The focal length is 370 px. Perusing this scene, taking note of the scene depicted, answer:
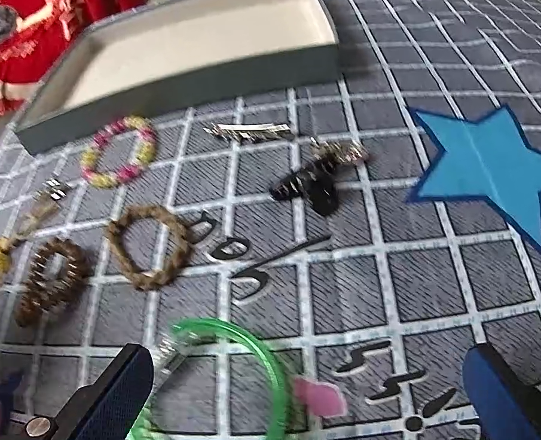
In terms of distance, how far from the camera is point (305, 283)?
0.17m

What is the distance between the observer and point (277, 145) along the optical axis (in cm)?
23.2

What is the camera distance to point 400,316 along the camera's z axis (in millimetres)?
152

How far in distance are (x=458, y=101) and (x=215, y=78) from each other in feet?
0.59

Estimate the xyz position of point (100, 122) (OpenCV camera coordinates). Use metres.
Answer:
(-0.141, -0.081, 0.275)

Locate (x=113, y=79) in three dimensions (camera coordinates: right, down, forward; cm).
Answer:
(-16.3, -14.4, 33.5)

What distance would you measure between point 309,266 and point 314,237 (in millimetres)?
17

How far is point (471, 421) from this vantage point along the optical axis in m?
0.12

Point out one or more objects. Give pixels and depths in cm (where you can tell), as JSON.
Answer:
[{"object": "grey checked cloth", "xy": [496, 314], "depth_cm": 14.3}, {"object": "pink-yellow bead bracelet", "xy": [119, 152]}, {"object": "empty grey tray", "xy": [197, 86], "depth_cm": 26.0}, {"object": "braided bracelet", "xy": [149, 245]}, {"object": "green bangle", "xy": [215, 409]}, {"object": "silver clip", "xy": [251, 130], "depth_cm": 24.1}]

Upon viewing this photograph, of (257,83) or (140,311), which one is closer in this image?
(140,311)

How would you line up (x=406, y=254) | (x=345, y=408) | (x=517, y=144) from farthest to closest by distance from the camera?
1. (x=517, y=144)
2. (x=406, y=254)
3. (x=345, y=408)

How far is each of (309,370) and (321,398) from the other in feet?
0.04

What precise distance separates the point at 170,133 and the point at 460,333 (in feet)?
0.75

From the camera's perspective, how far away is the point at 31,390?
158 mm

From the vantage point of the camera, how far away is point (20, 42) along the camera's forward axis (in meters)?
0.91

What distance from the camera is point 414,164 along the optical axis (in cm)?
20.5

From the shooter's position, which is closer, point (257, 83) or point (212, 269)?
point (212, 269)

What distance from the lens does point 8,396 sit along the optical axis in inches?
6.20
